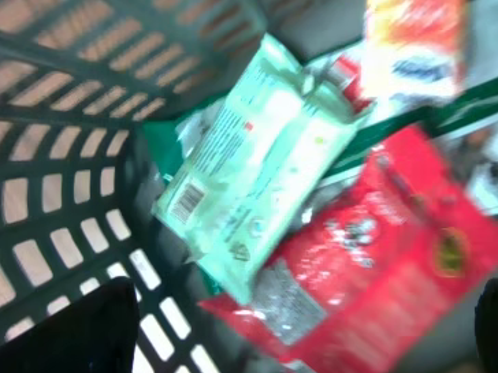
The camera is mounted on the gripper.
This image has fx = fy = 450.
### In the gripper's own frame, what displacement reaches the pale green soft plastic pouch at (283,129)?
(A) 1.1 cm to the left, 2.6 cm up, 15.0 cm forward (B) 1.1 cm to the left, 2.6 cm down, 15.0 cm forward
(B)

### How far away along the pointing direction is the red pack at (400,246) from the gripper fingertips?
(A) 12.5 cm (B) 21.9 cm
(A)

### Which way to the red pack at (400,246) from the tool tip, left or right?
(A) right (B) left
(A)

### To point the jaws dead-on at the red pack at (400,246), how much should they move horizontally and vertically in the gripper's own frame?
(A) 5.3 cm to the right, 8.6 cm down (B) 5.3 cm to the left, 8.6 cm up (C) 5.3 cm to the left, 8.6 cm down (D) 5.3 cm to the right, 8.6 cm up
(A)

